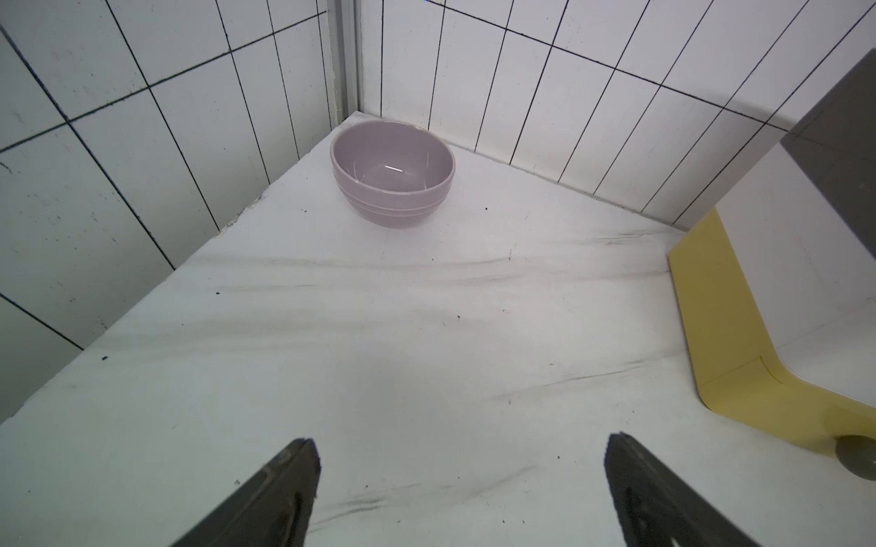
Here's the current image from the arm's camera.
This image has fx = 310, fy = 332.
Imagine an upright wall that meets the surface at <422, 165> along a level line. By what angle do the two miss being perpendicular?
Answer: roughly 66 deg
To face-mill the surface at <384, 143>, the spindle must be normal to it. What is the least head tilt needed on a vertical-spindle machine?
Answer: roughly 63 deg
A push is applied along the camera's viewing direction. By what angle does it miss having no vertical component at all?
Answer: roughly 50 deg
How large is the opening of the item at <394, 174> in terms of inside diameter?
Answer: roughly 10.5 centimetres
